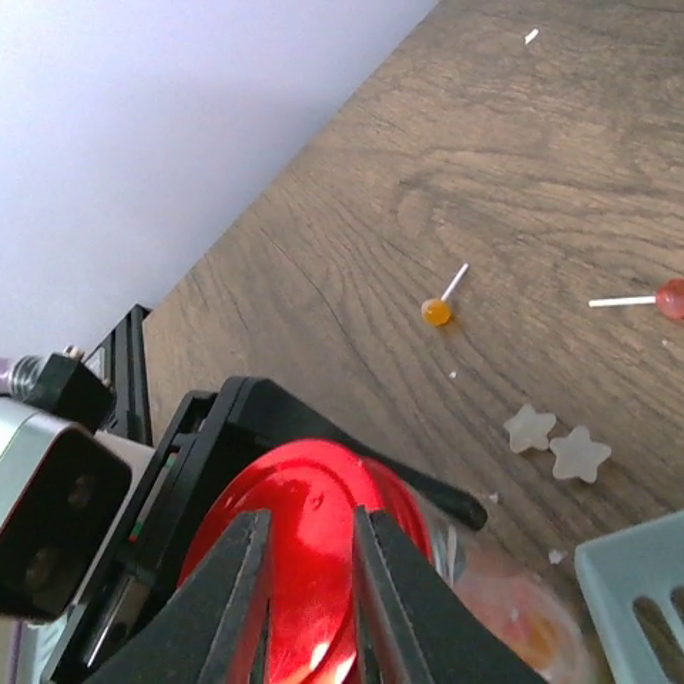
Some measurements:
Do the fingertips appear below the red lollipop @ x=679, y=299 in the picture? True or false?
true
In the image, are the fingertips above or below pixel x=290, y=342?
below
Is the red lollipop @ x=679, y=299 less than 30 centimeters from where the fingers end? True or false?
true
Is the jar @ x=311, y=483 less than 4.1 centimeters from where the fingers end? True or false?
true
